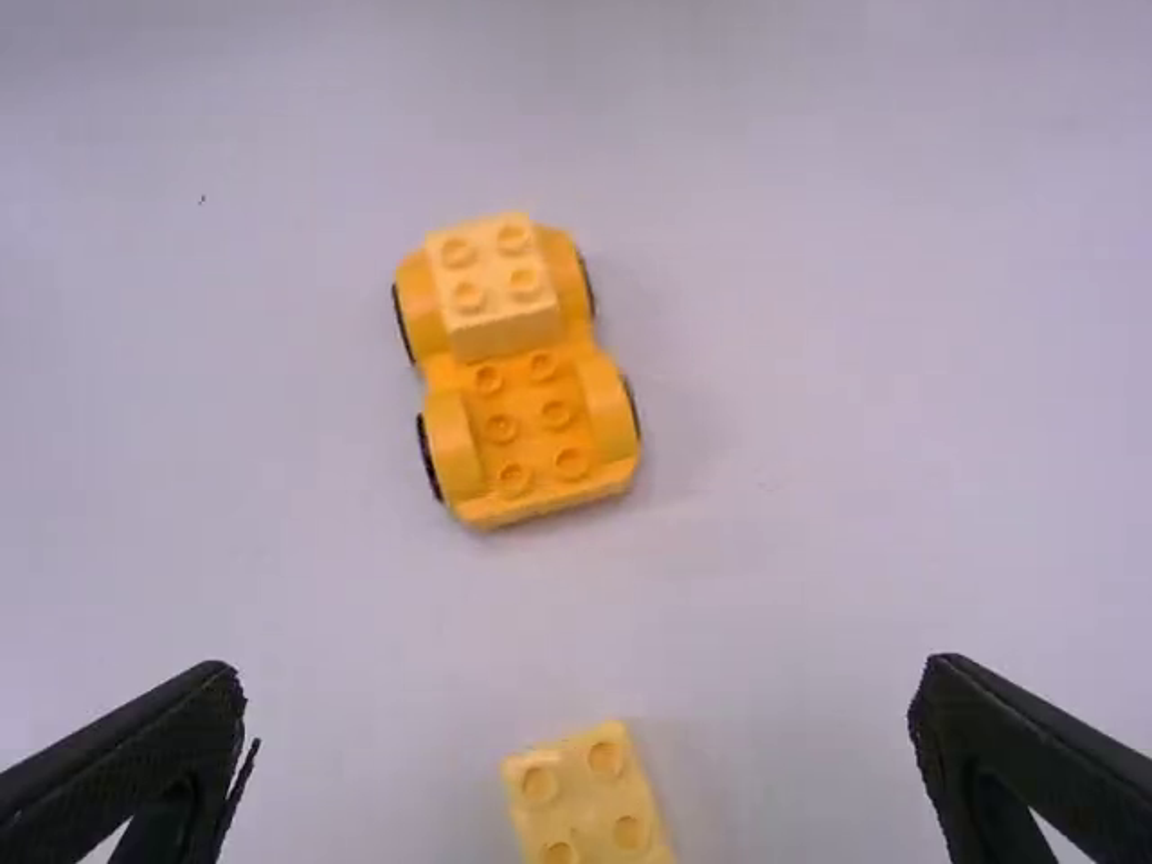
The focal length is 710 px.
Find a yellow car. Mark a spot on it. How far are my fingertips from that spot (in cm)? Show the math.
Where the fingertips would meet: pixel (583, 699), depth: about 9.5 cm
Yellow car: pixel (526, 423), depth: about 20.2 cm
Forward = object depth - fingertip depth = 20.2 - 9.5 = 10.7 cm
Right of the fingertips: about -1.5 cm
Down from the fingertips: about -4.0 cm
Distance = sqrt(forward^2 + right^2 + down^2) = sqrt(10.7^2 + (-1.5)^2 + (-4.0)^2) = 11.5 cm
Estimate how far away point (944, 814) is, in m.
0.088
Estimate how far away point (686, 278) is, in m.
0.250
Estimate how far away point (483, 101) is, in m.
0.288
